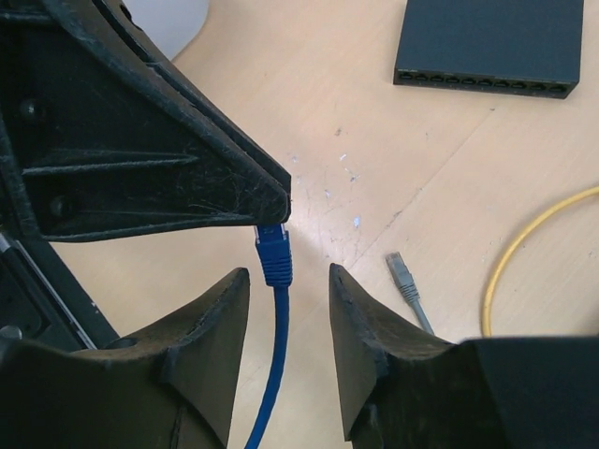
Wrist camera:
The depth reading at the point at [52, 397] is 0.038m.
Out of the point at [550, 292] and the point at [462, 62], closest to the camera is the point at [550, 292].
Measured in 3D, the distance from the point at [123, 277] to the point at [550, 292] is 0.379m.
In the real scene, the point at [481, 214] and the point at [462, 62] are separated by 0.142m, point to point.
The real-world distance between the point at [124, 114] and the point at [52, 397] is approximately 0.091m.
